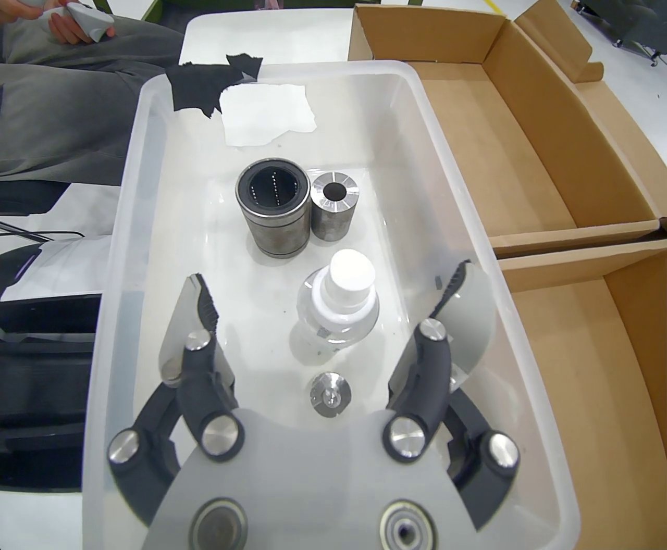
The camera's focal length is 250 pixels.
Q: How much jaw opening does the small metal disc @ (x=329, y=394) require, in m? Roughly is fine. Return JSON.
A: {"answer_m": 0.03}
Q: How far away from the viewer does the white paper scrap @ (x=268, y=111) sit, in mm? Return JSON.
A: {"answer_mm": 198}
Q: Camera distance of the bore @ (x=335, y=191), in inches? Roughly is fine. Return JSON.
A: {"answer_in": 8}
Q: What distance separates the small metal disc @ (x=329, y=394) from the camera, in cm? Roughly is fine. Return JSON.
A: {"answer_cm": 18}
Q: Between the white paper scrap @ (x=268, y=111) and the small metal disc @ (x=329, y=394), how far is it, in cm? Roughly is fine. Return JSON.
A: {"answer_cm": 22}
